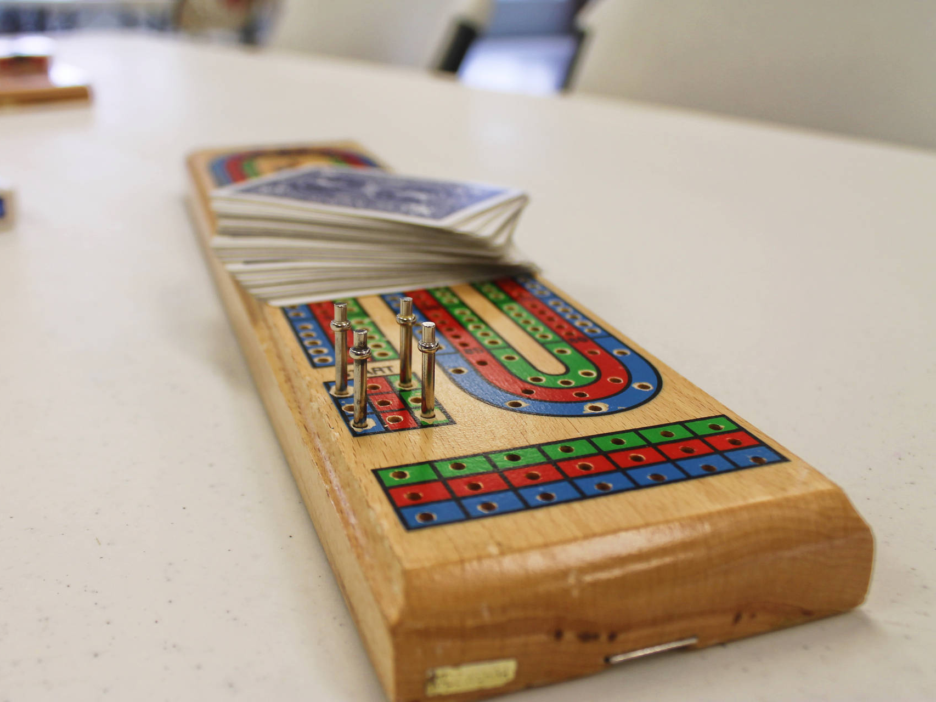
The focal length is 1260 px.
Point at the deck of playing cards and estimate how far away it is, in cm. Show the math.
Pixel: (362, 232)
Endpoints: (216, 232), (511, 232)
Apparent span = 511 - 216 = 295 px
Actual span ≈ 8.7 cm
Distance from the camera = focal length × actual span / apparent span = 1260 × 8.7 / 295 = 37.2 cm
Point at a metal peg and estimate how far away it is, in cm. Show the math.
Pixel: (360, 375)
Endpoints: (359, 429), (361, 329)
Apparent span = √((361 - 359)² + (429 - 329)²) = 100 px
Actual span ≈ 2.2 cm
Distance from the camera = focal length × actual span / apparent span = 1260 × 2.2 / 100 = 27.7 cm
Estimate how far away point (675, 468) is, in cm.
26.1
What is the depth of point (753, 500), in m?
0.248
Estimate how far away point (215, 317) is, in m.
0.397
